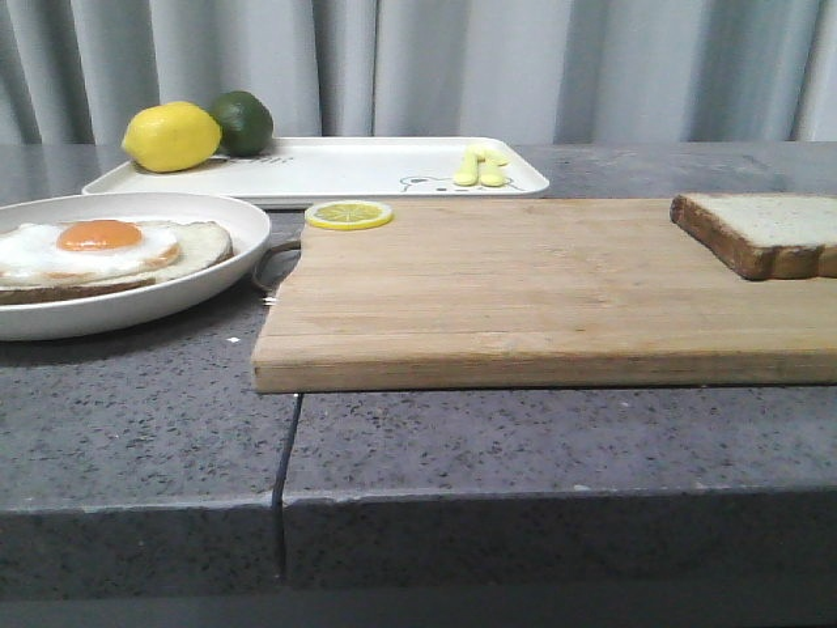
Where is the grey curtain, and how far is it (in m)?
(73, 72), 0.852 m
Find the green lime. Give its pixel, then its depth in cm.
(245, 119), 65.6 cm
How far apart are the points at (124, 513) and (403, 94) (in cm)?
66.7
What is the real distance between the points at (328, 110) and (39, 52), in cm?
33.8
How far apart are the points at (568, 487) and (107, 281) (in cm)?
24.2
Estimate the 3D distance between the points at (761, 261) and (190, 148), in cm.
49.6
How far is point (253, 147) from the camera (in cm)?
67.1
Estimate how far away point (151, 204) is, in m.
0.442
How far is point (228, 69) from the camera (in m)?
0.830
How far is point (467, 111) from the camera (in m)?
0.840
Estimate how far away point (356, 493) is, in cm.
20.7
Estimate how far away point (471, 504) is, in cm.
20.8
